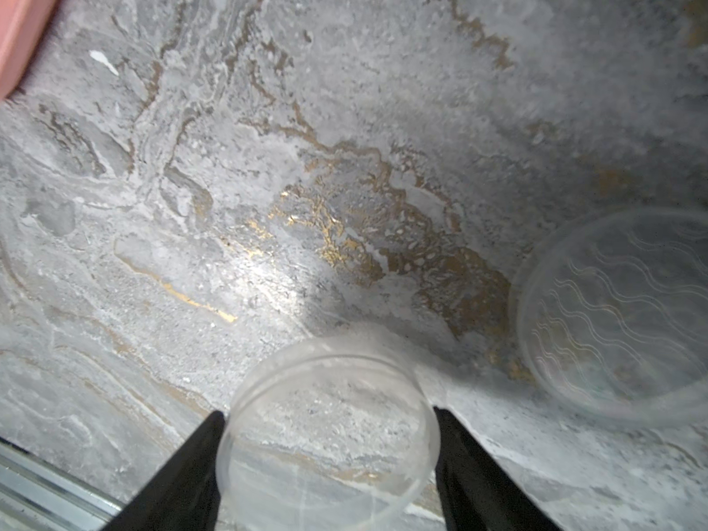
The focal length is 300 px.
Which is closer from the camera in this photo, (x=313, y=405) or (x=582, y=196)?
(x=582, y=196)

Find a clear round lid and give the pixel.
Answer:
[328, 427]

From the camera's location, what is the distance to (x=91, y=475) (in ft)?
0.607

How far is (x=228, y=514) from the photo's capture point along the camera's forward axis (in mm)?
168

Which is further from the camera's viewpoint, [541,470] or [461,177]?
[541,470]

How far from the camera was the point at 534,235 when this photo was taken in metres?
0.102

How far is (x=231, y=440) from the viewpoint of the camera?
0.087 meters

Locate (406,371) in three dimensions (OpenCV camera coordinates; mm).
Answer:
(20, 39, 121)

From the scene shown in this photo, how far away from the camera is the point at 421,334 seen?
4.65 inches

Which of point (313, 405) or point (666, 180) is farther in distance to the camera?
point (313, 405)

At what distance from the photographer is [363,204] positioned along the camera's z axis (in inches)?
4.29

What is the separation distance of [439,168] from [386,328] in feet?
0.193

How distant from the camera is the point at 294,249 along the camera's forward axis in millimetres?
119

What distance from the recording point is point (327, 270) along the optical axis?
118 millimetres

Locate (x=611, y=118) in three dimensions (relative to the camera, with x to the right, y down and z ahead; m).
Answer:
(0.074, -0.040, 0.091)

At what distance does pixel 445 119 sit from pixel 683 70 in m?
0.060

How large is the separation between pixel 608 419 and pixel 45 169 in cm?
25.7

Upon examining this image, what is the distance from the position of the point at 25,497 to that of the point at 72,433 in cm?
9.2
